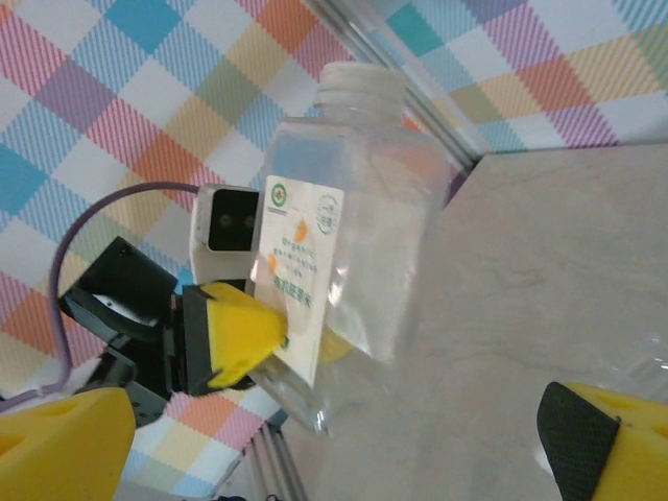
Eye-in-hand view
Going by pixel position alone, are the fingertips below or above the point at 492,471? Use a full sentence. The fingertips appear above the point at 492,471 in the camera image.
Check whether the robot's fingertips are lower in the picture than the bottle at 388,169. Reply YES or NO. YES.
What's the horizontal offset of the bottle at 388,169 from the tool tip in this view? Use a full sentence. The horizontal offset in the image from the tool tip to the bottle at 388,169 is 2.2 centimeters to the right.
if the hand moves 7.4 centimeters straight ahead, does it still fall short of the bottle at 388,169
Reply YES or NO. YES
